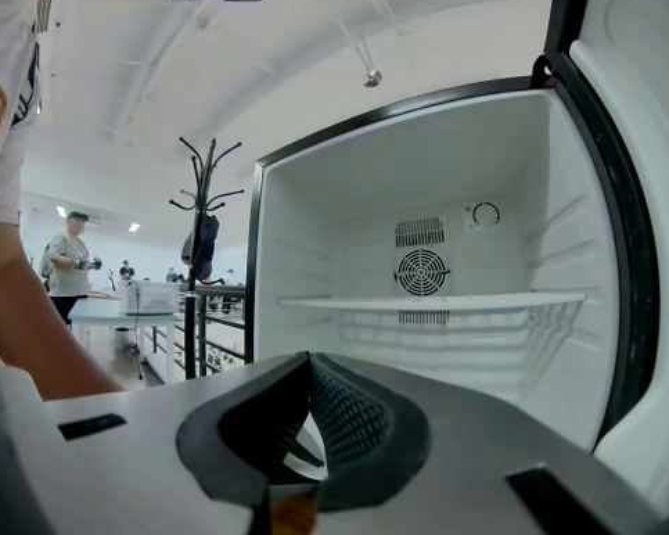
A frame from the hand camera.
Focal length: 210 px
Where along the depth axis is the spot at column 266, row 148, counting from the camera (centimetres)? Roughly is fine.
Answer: Roughly 382cm.
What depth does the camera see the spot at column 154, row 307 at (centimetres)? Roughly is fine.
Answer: Roughly 143cm from the viewpoint.
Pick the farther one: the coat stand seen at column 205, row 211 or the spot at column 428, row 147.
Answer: That's the coat stand seen at column 205, row 211.
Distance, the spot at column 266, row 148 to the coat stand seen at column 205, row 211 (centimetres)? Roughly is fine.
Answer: The distance is about 368cm.
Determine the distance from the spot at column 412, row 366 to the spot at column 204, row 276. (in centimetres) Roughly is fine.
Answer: Roughly 102cm.
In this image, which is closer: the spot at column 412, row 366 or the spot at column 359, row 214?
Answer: Looks like the spot at column 412, row 366.
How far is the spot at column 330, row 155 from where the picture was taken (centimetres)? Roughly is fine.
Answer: The camera is 28cm from the spot at column 330, row 155.
